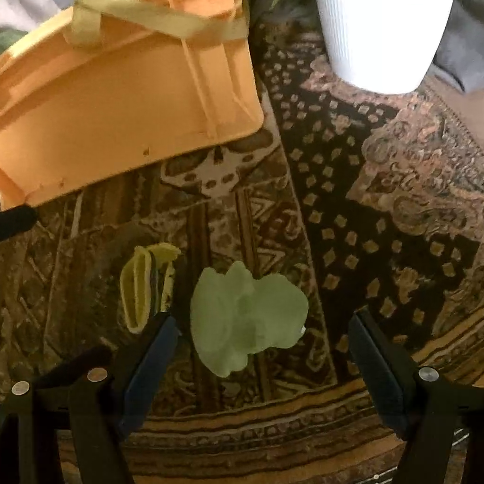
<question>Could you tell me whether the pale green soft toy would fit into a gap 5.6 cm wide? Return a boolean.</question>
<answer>True</answer>
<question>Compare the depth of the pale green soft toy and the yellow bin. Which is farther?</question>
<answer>It would be the yellow bin.</answer>
